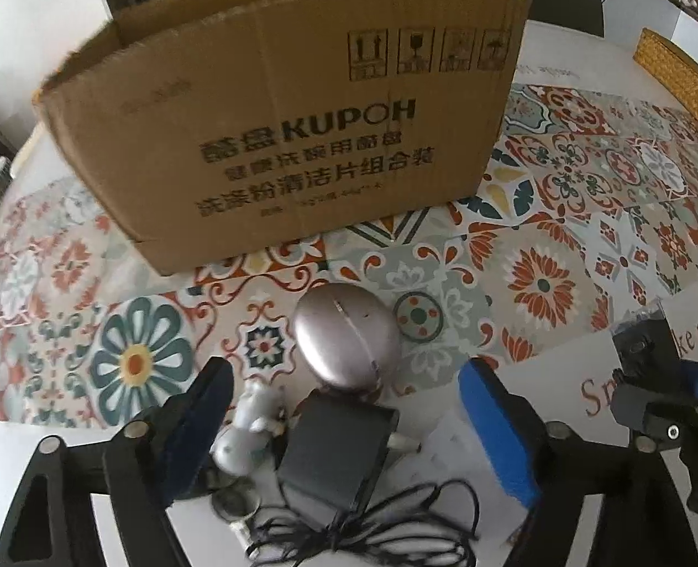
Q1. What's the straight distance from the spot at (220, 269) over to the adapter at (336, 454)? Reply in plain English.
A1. About 14.1 centimetres apart.

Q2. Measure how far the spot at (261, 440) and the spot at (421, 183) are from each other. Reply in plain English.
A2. About 17.0 centimetres.

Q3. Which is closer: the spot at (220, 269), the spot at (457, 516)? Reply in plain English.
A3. The spot at (457, 516), by the look of it.

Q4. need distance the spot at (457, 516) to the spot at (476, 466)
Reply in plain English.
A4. Roughly 2.7 centimetres.

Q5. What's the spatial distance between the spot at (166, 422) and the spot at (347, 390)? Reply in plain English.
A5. I get 9.9 centimetres.

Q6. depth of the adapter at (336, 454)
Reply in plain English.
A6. 13.6 centimetres from the camera.

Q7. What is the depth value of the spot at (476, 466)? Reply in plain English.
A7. The camera is 14.1 centimetres from the spot at (476, 466).

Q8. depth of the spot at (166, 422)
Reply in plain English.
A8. 7.1 centimetres, roughly.

